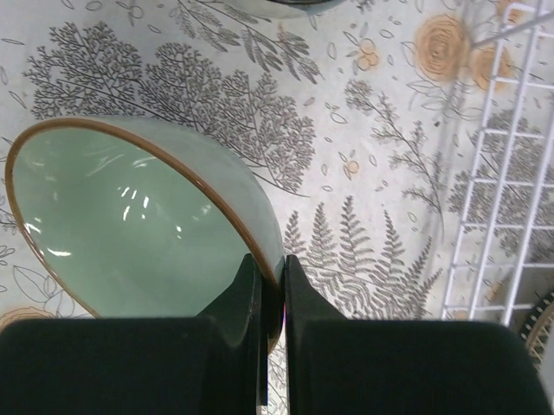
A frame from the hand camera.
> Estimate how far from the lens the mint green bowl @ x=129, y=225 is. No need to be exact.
0.18 m
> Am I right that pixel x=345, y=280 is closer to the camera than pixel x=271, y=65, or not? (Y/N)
N
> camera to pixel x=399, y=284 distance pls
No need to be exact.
0.27 m
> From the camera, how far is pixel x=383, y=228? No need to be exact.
0.25 m
